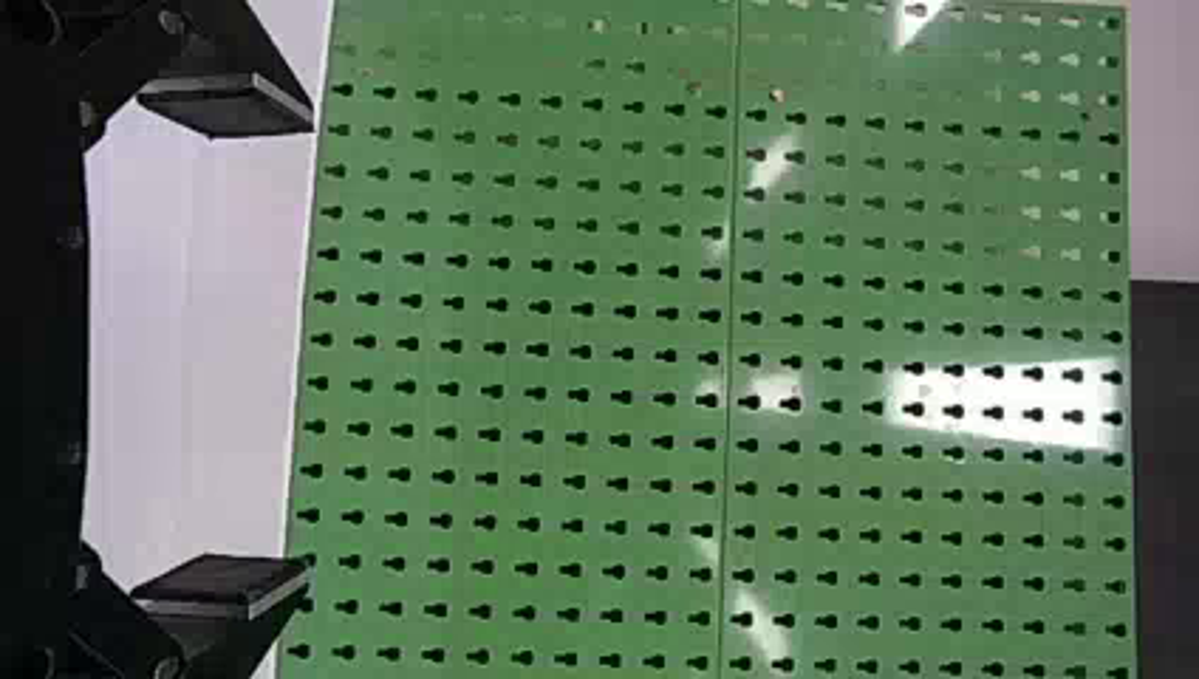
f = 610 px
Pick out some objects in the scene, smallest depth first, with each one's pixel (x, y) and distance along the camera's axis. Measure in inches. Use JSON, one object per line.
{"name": "green perforated board", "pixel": [677, 338], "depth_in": 28.6}
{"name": "black panel", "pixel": [1166, 318], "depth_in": 33.1}

